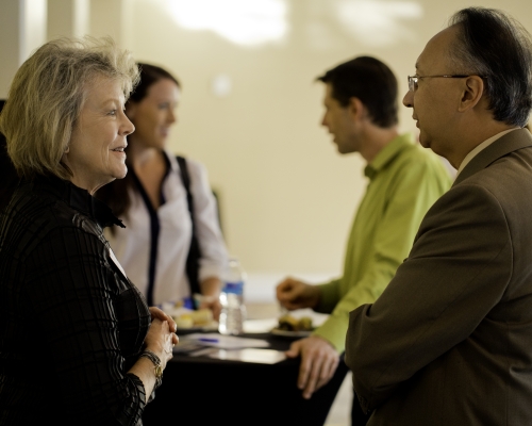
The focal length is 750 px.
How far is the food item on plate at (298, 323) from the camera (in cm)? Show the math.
Edges: (278, 321), (312, 325)
Physical size ≈ 13.1 cm
Size in pixels = √((312 − 278)² + (325 − 321)²) = 34 px
Depth = focal length × physical size ÷ size in pixels = 750 × 13.1 ÷ 34 = 289.0 cm
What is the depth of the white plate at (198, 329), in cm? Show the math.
Edges: (177, 329), (218, 326)
Physical size ≈ 15.7 cm
Size in pixels = √((218 − 177)² + (329 − 326)²) = 41 px
Depth = focal length × physical size ÷ size in pixels = 750 × 15.7 ÷ 41 = 287.2 cm
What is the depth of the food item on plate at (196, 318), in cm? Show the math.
Edges: (175, 320), (213, 317)
Physical size ≈ 14.8 cm
Size in pixels = √((213 − 175)² + (320 − 317)²) = 38 px
Depth = focal length × physical size ÷ size in pixels = 750 × 14.8 ÷ 38 = 292.1 cm
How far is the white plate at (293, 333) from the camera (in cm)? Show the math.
Edges: (269, 331), (310, 334)
Physical size ≈ 15.2 cm
Size in pixels = √((310 − 269)² + (334 − 331)²) = 41 px
Depth = focal length × physical size ÷ size in pixels = 750 × 15.2 ÷ 41 = 278.0 cm
